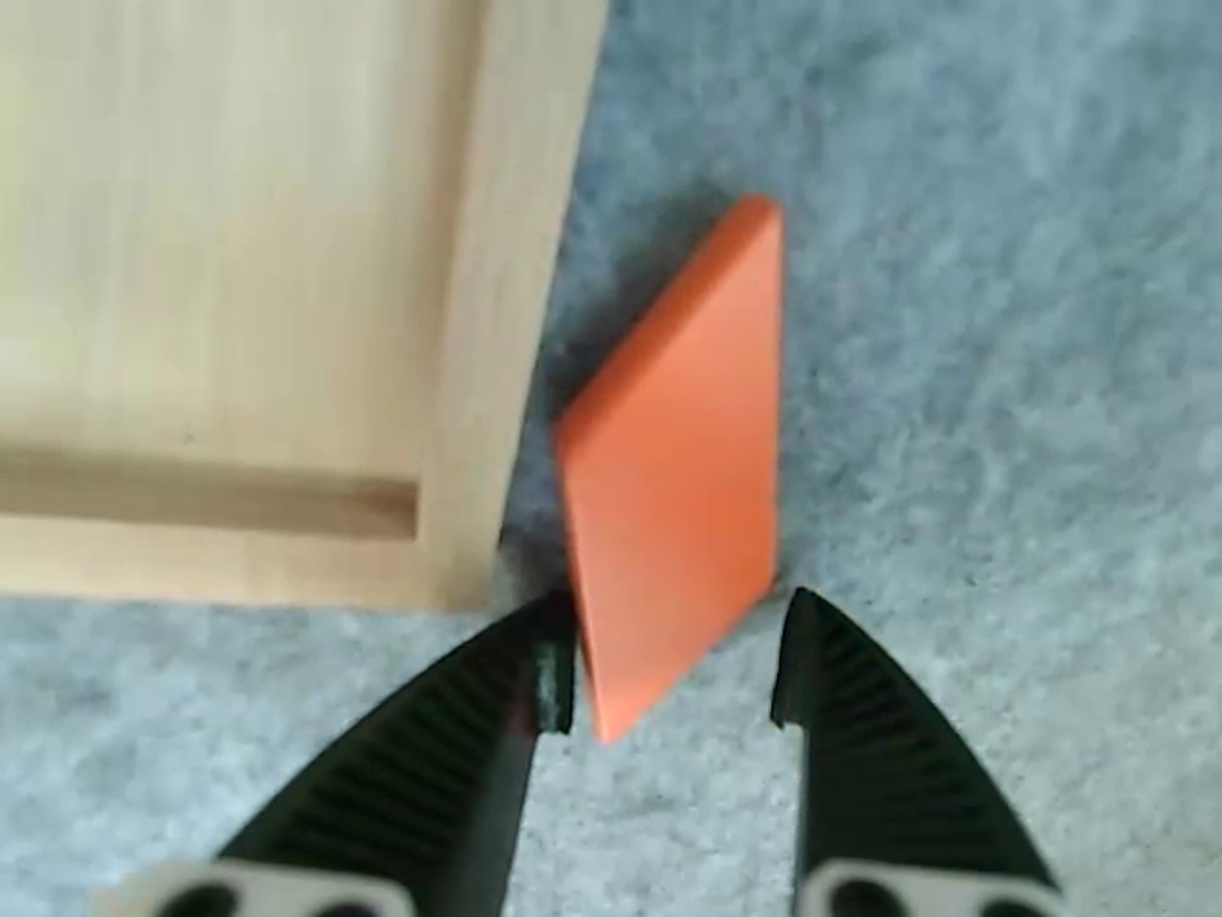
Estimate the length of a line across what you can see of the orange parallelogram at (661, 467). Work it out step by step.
Actual size ~ 2.6 cm
Edges: (559, 465), (775, 470)
Size in the image = sqrt((775 - 559)**2 + (470 - 465)**2) = 216 px
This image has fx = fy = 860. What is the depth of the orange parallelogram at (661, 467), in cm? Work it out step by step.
Distance = focal length * actual size / size in the image = 860 * 2.6 / 216 = 10.4 cm
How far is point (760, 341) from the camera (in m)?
0.09
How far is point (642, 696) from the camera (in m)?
0.12
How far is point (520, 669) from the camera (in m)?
0.10
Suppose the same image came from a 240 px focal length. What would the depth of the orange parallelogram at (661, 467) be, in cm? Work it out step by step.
Distance = focal length * actual size / size in the image = 240 * 2.6 / 216 = 2.9 cm
